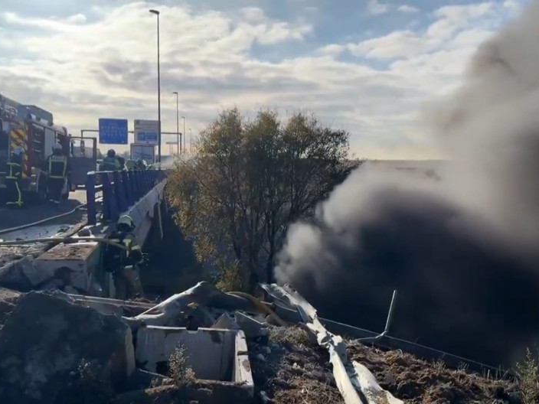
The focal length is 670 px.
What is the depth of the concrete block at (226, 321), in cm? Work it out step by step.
Opposite edges: (211, 325), (239, 327)
Actual size ≈ 26.5 cm
Apparent size = sqrt((239 - 211)^2 + (327 - 325)^2) = 28 px
Depth = focal length * actual size / apparent size = 670 * 26.5 / 28 = 634.1 cm
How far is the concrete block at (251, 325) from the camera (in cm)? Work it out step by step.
Opposite edges: (234, 316), (268, 334)
Actual size ≈ 36.9 cm
Apparent size = sqrt((268 - 234)^2 + (334 - 316)^2) = 38 px
Depth = focal length * actual size / apparent size = 670 * 36.9 / 38 = 650.6 cm
